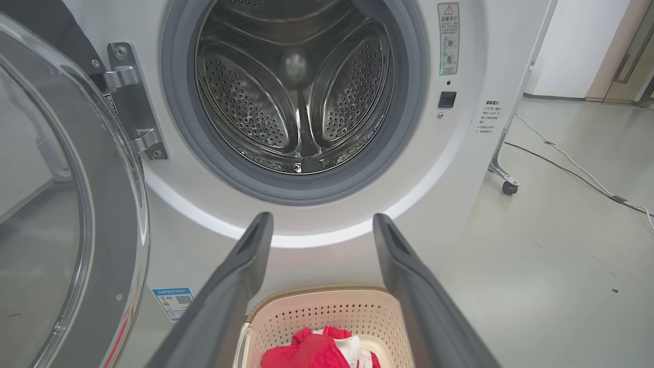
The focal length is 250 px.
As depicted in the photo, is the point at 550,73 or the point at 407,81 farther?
the point at 550,73

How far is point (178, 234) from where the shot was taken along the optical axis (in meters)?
0.380

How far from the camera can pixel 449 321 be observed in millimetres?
61

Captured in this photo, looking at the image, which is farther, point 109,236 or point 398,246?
point 109,236

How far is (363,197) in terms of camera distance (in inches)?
16.09

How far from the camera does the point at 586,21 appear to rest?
2.307 metres

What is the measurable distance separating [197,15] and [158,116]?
12.8cm

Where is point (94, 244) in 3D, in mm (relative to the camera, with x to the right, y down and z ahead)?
(-186, 52, 196)

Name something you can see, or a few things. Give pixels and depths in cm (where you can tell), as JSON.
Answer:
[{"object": "basket", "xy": [327, 311], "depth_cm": 46.5}, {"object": "drum", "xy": [296, 86]}]

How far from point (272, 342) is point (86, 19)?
0.520 m

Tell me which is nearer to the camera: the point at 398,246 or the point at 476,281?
the point at 398,246

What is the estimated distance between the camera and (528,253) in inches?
28.71

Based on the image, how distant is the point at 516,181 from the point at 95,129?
124.6 centimetres

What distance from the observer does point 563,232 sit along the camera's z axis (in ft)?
2.659

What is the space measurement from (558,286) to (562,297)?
3.7cm

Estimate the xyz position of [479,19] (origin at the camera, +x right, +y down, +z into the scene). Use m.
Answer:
(0.174, -0.183, 0.280)

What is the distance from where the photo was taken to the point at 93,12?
236 millimetres

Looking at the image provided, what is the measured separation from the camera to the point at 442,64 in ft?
1.027
